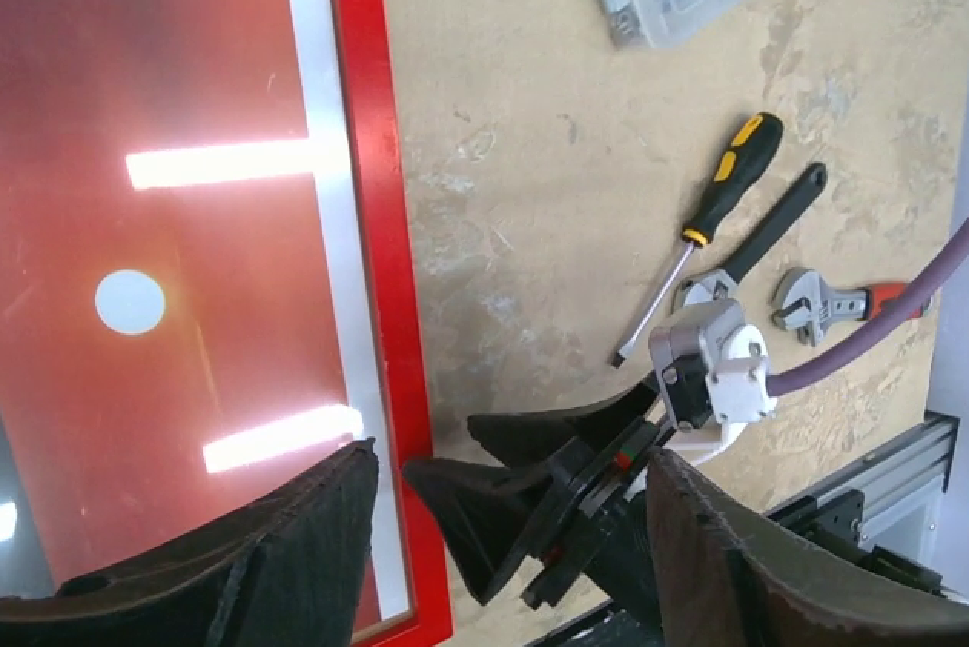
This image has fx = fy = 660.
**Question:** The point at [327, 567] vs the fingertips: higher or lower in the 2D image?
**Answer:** lower

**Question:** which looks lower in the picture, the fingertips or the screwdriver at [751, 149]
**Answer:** the fingertips

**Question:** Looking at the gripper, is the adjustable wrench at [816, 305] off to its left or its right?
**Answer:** right

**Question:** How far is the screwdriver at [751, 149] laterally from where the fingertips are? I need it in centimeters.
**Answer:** right: 14.2 centimeters

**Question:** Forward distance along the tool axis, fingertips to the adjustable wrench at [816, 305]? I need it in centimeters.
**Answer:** roughly 29.6 centimeters

